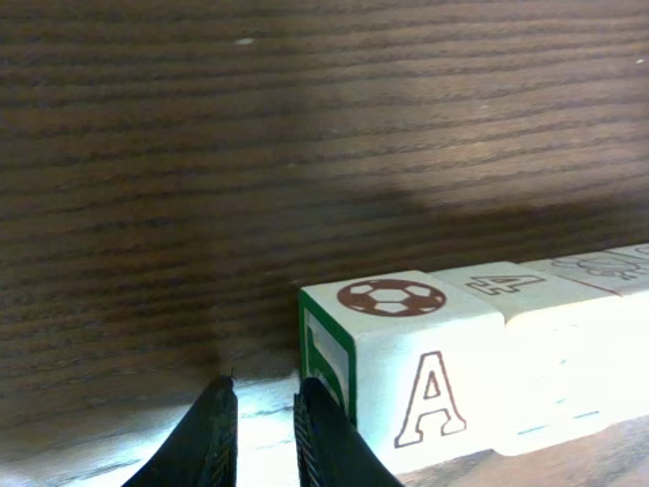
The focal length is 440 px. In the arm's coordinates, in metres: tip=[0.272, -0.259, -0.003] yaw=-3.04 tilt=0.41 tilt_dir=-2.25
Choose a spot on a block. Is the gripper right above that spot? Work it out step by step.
Block: at (400, 336)
Spot straight below the gripper: (252, 382)
Error right in the image ≈ 0.019 m
Error up in the image ≈ 0.020 m
Image right, in the arm's axes = (cos(yaw), sin(yaw)) = (cos(-3.04), sin(-3.04)) = (-0.995, -0.101)
Image up, in the arm's axes = (-sin(yaw), cos(yaw)) = (0.101, -0.995)
Move = error right * image right + error up * image up = 0.019 * (-0.995, -0.101) + 0.020 * (0.101, -0.995) = (-0.017, -0.022) m
Goal = tip + move = (0.272, -0.259) + (-0.017, -0.022) = (0.255, -0.281) m
Length of the move = sqrt((-0.017)^2 + (-0.022)^2) = 0.028 m
Lined up (within 0.02 m)? 0.028 >= 0.02, so no
